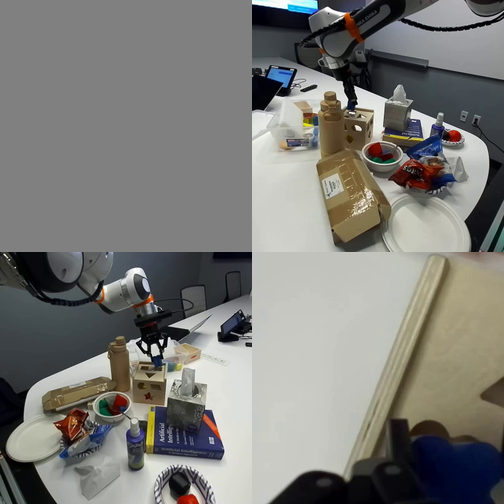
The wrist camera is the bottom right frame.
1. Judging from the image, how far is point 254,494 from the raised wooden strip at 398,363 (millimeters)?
~224 mm
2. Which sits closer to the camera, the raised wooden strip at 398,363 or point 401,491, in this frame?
point 401,491
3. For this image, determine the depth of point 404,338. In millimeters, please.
~225 mm
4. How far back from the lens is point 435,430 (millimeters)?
~225 mm
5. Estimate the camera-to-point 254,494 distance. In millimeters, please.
~384 mm
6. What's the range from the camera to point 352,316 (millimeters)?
~372 mm
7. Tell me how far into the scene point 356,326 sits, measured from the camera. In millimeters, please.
~371 mm
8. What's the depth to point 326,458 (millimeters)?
~372 mm
